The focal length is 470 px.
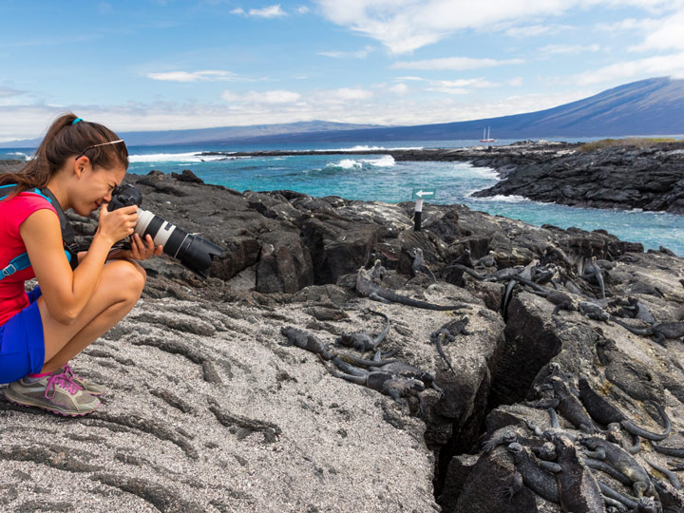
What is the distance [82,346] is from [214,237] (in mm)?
5076

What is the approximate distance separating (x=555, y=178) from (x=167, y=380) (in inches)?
1229

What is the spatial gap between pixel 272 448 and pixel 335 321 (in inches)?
83.4

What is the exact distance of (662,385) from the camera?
4403 mm

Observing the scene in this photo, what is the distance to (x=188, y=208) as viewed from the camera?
8.59 meters

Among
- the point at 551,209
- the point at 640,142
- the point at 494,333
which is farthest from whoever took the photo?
the point at 640,142

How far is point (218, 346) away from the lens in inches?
149

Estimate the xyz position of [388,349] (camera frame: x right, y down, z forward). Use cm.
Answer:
(42, 85, 432)

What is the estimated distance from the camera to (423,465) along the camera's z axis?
3116 millimetres

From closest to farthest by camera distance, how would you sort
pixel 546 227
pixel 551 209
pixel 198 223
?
pixel 198 223 < pixel 546 227 < pixel 551 209

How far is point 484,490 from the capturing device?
2.88 metres

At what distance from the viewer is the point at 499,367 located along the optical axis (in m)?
5.05

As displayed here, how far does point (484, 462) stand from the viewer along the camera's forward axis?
9.73ft

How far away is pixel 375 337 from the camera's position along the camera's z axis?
4.46 m

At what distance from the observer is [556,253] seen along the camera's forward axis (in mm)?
9281

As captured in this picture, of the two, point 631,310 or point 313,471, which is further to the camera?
point 631,310

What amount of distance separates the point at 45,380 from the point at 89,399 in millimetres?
262

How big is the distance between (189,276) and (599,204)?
25.4 m

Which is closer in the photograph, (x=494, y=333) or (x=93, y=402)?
(x=93, y=402)

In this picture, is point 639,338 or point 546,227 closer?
point 639,338

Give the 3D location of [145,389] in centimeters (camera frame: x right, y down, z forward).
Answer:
(-123, 84, 285)

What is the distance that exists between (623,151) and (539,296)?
31314 mm

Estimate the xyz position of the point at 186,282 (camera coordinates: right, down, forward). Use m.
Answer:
(-1.93, 0.32, 5.66)
